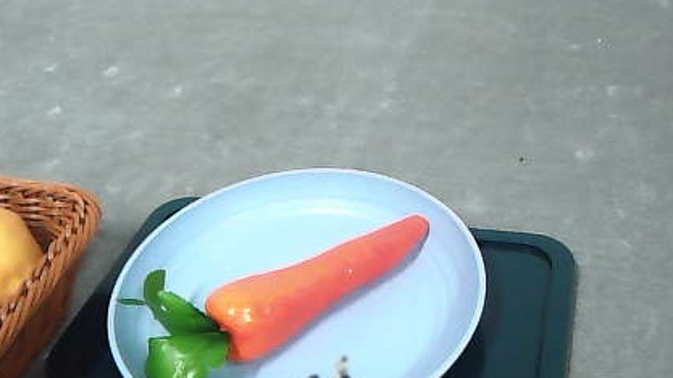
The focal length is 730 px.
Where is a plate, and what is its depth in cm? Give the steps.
Pixel: (402, 328)
Edges: (109, 334), (483, 265)
Apparent size = √((483 − 109)² + (334 − 265)²) = 380 px
True size ≈ 19.3 cm
Distance from the camera = focal length × true size ÷ apparent size = 730 × 19.3 ÷ 380 = 37.1 cm
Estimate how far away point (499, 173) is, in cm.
48.2
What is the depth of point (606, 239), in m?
0.42
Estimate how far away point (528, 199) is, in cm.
45.9
